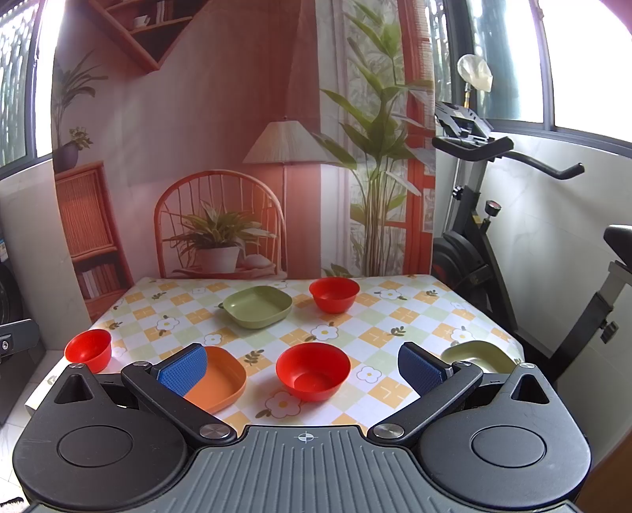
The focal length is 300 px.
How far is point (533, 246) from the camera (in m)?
0.86
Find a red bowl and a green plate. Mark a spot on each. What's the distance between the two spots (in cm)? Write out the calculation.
Red bowl: at (339, 287), depth ≈ 72.6 cm
Green plate: at (255, 307), depth ≈ 70.0 cm
Difference across the image ≈ 20.7 cm
Depth difference = 72.6 − 70.0 = 2.6 cm
Straight-line distance = √(difference across the image² + depth difference²) = √(20.7² + 2.6²) = 20.9 cm
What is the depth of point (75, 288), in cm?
111.8
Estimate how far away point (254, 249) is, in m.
0.93
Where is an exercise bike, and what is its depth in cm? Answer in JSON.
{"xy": [464, 261], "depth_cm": 91.5}
